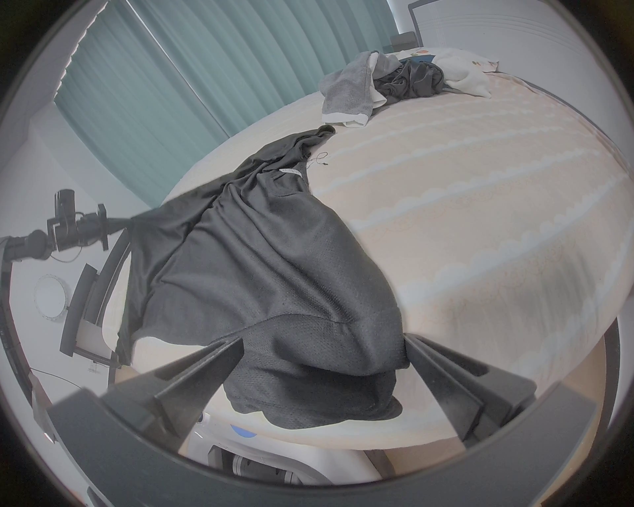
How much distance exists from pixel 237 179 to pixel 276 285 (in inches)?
11.51

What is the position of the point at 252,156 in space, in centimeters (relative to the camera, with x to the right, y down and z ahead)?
(-12.8, -19.4, 30.6)

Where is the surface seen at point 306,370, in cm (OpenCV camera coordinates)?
(-0.6, 7.4, 9.6)

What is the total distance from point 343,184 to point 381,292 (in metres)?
0.14

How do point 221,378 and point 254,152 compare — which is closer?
point 221,378

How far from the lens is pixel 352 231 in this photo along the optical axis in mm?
153

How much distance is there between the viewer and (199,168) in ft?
2.80

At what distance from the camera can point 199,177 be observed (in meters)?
0.65

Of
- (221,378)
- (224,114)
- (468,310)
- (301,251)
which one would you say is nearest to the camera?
(221,378)

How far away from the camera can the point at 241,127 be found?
4.152 ft

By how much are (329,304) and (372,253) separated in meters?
0.05

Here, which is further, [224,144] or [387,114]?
[224,144]

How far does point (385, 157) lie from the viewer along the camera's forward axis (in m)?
0.19

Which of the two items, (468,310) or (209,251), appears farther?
(209,251)

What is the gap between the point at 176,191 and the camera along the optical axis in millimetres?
819

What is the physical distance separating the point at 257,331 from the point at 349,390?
0.07 meters

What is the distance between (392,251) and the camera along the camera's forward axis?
127 mm

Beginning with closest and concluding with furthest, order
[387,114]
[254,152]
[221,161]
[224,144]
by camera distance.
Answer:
[387,114] → [254,152] → [221,161] → [224,144]

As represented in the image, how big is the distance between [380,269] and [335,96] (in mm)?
379

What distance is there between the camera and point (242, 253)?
185 millimetres

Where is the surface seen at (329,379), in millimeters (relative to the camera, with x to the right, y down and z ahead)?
(8, 75, 89)

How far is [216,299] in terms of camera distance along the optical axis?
0.553 feet

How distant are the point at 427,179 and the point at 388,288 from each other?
12.8 centimetres
